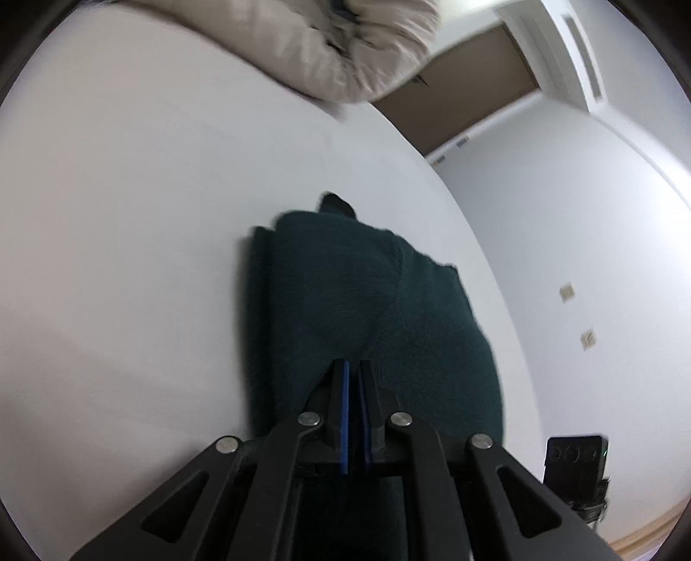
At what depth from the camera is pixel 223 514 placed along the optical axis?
1.70 inches

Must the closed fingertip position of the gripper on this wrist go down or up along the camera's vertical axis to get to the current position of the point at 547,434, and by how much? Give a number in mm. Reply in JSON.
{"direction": "down", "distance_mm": 742}

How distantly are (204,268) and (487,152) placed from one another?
9.288 ft

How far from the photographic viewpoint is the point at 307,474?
0.064m

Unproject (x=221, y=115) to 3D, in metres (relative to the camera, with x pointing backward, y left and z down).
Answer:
(-0.156, 0.098, -0.145)

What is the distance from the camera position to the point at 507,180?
1.828 m

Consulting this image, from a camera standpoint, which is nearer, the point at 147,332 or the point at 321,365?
the point at 147,332

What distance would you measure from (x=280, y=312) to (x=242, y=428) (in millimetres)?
50

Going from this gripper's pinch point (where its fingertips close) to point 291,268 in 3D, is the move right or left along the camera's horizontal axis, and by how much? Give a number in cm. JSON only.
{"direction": "left", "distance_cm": 2.5}

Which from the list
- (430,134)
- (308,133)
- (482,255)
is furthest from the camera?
(430,134)

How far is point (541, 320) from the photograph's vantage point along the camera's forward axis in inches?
53.13

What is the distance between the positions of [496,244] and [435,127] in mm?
1475

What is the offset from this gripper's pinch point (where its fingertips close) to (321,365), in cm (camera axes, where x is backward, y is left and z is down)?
(2.4, 1.0, -0.8)

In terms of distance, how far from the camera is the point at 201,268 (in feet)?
0.337

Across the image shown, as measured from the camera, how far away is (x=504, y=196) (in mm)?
1808

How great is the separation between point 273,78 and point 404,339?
38.7cm

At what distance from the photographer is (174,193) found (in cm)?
10.4

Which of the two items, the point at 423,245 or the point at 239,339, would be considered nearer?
the point at 239,339

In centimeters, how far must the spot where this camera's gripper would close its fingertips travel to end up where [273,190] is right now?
12.5

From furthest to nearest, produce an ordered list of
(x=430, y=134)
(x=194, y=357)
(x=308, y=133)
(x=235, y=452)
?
(x=430, y=134), (x=308, y=133), (x=194, y=357), (x=235, y=452)

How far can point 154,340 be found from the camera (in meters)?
0.076

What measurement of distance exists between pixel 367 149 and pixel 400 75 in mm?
148

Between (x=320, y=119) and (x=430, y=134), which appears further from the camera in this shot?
(x=430, y=134)

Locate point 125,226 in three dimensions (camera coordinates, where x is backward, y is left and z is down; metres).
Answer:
(-0.079, 0.091, -0.031)

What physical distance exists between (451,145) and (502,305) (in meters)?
2.461

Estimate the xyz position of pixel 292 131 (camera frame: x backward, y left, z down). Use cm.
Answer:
(-23.1, 5.5, -17.2)

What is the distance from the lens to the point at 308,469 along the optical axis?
0.208 feet
